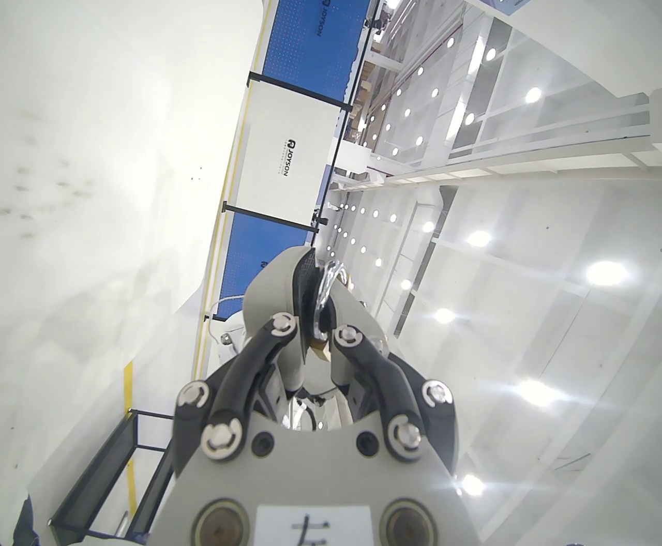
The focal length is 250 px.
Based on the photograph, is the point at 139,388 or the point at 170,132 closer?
the point at 170,132

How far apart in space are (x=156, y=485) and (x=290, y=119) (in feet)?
11.188

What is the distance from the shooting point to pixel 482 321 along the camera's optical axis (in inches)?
271.67

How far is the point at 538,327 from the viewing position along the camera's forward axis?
5435 millimetres

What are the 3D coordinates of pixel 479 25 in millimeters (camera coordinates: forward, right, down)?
(6442, 4575, -7195)

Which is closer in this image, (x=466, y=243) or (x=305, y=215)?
(x=305, y=215)

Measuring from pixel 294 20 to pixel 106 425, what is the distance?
392.4 centimetres

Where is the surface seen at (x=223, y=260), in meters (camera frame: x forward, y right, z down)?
(3.232, -1.291, -0.155)

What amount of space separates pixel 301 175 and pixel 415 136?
8832 millimetres

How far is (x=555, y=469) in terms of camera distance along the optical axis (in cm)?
494.0

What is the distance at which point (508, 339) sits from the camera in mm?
6145

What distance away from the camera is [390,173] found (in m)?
10.256

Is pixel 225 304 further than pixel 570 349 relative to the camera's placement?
No

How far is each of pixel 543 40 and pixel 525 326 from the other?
579.8 centimetres

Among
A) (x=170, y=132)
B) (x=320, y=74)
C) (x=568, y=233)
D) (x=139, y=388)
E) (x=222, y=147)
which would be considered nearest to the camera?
(x=170, y=132)

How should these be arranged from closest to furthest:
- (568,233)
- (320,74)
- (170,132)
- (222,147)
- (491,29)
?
1. (170,132)
2. (222,147)
3. (320,74)
4. (568,233)
5. (491,29)

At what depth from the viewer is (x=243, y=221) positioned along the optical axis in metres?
3.064

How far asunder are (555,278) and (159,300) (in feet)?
23.132

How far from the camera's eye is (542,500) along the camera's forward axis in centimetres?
501.2

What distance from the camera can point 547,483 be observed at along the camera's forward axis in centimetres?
501.3

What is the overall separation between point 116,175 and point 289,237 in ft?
9.756

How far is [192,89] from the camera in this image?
290mm

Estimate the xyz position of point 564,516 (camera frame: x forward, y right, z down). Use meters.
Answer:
(4.557, 5.363, 5.387)
